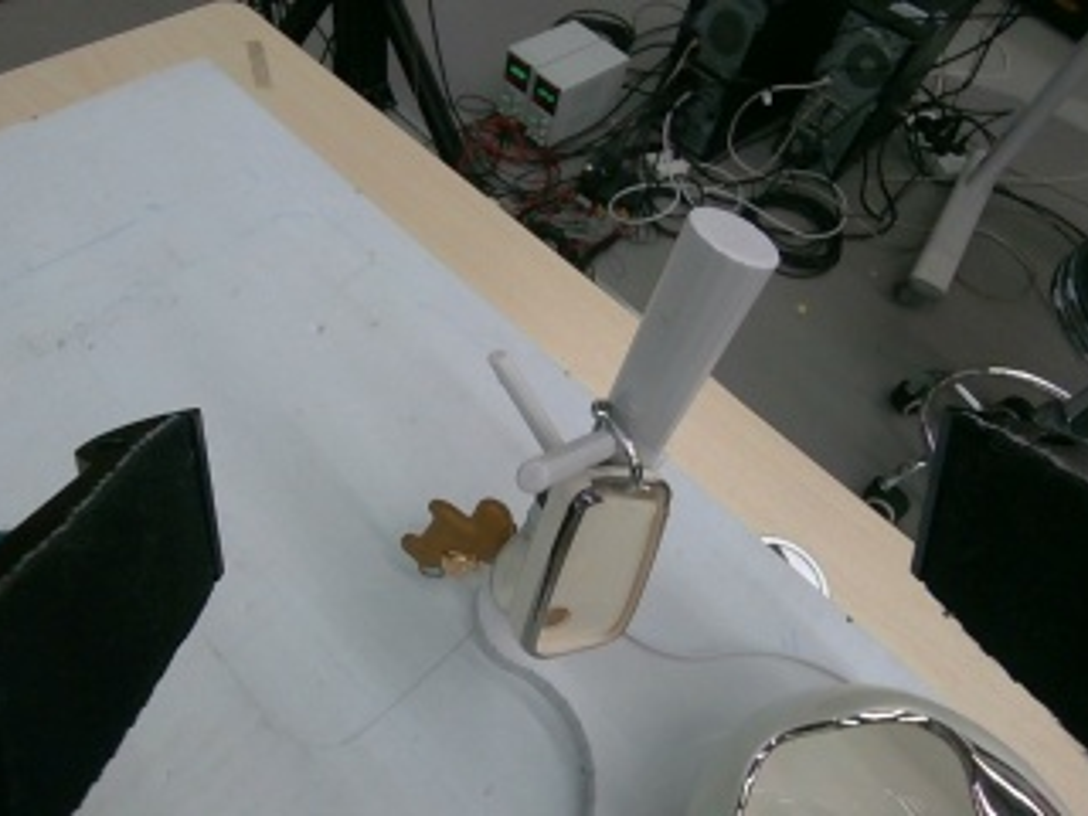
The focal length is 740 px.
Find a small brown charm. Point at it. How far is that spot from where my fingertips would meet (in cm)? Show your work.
Where the fingertips would meet: at (543, 450), depth ~ 11.2 cm
Small brown charm: at (464, 538), depth ~ 35.2 cm
Forward = object depth - fingertip depth = 35.2 - 11.2 = 24.0 cm
Right of the fingertips ~ -1.9 cm
Down from the fingertips ~ 5.6 cm
Straight-line distance = sqrt(forward**2 + right**2 + down**2) = sqrt(24.0**2 + (-1.9)**2 + 5.6**2) = 24.7 cm
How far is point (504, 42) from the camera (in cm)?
175.8
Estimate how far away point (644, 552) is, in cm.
21.9
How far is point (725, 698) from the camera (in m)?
0.34
